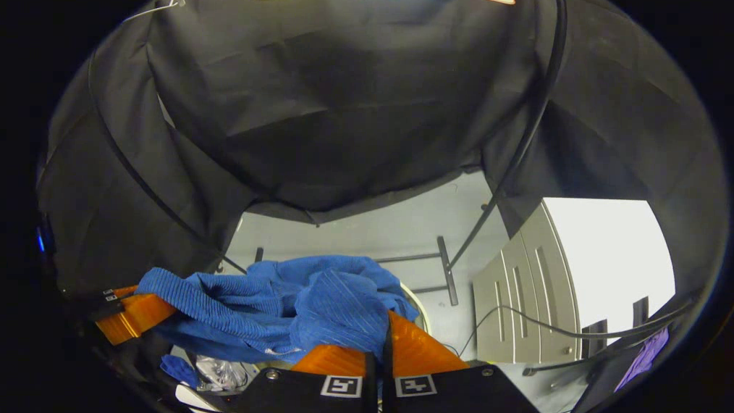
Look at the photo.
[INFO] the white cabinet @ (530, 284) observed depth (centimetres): 39
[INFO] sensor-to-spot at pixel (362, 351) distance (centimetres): 10
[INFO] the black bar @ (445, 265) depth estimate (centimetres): 89
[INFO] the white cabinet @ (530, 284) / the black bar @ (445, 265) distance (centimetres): 51
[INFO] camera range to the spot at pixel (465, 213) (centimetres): 105
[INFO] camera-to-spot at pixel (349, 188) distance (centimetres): 104
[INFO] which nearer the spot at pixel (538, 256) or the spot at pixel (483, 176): spot at pixel (538, 256)
